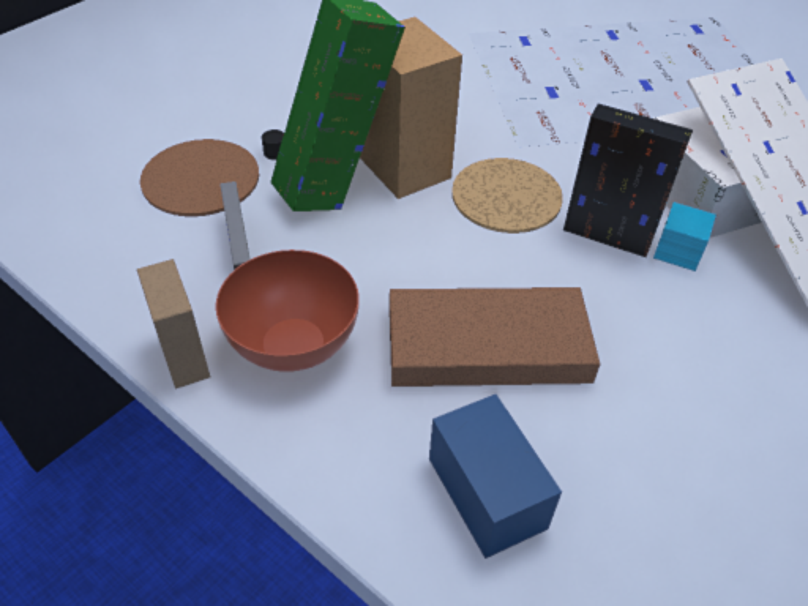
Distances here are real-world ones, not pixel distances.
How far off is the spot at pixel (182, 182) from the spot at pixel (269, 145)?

about 3.3 inches

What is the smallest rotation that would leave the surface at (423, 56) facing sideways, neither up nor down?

about 90°

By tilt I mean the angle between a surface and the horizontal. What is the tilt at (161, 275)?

about 0°

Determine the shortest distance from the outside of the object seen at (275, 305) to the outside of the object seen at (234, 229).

about 0.4 inches

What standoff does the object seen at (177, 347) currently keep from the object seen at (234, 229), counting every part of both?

about 1.7 inches

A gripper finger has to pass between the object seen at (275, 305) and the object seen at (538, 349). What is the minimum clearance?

about 1.0 inches

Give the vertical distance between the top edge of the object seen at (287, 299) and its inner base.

about 1.8 inches

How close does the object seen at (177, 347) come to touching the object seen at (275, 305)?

about 0.6 inches

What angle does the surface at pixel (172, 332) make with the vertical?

about 0°

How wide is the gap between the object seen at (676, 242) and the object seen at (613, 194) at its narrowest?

about 0.2 inches

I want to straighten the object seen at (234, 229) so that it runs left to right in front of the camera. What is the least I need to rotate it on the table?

about 75°

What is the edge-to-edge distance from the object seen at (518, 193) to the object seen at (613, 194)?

about 0.4 inches

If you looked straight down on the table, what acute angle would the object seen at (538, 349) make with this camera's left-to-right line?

about 2°

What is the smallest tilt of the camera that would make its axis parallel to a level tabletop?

about 48°

